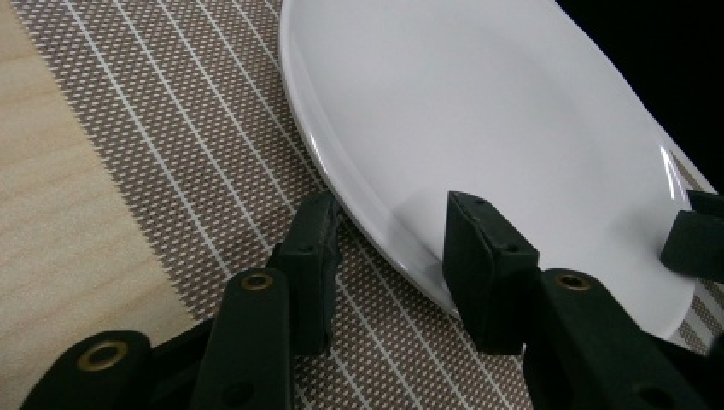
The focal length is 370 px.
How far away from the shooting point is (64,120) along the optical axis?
0.098 meters

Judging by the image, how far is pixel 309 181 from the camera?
0.395 feet

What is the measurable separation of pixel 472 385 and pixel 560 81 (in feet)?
0.541

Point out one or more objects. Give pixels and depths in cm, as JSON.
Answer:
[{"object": "striped mat", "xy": [171, 128], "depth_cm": 10.9}]

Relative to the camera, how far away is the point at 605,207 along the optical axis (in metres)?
0.169

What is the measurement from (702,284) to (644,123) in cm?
8.8

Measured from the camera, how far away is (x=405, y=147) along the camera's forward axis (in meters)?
0.128

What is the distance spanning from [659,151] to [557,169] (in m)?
0.069

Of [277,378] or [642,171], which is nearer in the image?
[277,378]

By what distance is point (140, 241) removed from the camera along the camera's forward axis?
9.3 cm

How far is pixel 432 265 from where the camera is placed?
3.83 inches

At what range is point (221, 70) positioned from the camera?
123 millimetres

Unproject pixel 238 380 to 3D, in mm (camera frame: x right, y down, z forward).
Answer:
(-16, 22, 47)

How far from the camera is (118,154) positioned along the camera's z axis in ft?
0.327

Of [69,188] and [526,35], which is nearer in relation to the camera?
[69,188]

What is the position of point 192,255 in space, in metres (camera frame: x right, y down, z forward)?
(-0.045, 0.013, 0.097)

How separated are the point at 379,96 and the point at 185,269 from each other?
0.083 meters
